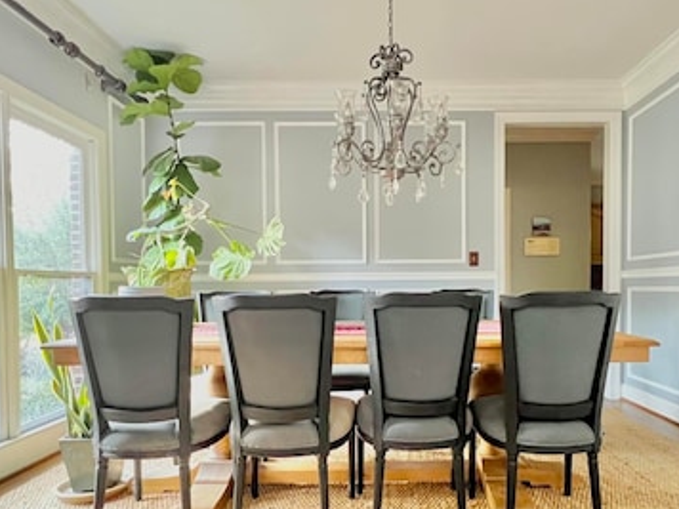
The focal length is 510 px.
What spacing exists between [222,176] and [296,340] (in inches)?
109

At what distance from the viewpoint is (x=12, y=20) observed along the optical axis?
289cm

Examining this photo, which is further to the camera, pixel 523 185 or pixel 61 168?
pixel 523 185

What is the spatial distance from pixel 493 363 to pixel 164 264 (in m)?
1.83

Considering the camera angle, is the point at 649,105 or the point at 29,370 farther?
the point at 649,105

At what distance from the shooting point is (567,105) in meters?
4.04

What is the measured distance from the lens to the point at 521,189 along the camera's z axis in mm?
5655

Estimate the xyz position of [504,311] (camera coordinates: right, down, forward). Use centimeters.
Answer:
(58, 20, 168)

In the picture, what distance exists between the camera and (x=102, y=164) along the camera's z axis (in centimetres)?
369

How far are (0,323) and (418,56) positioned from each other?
117 inches

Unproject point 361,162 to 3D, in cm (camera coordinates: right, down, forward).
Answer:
(13, -45, 266)

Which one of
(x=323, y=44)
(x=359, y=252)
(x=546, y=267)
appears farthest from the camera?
(x=546, y=267)

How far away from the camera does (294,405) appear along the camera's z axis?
5.90 ft

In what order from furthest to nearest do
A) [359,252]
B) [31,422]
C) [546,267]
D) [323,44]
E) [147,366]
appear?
[546,267]
[359,252]
[323,44]
[31,422]
[147,366]

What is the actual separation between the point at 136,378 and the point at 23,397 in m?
1.51

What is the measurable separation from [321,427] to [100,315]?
33.0 inches

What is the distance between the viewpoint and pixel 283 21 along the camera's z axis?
3.21 meters

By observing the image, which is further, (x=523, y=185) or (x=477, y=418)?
(x=523, y=185)

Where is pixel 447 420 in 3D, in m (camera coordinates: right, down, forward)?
(0.41, 0.62, 1.79)

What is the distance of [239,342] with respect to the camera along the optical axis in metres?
1.78

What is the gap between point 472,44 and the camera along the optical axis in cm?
342

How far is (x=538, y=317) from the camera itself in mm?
1661

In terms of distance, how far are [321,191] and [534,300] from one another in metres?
2.74
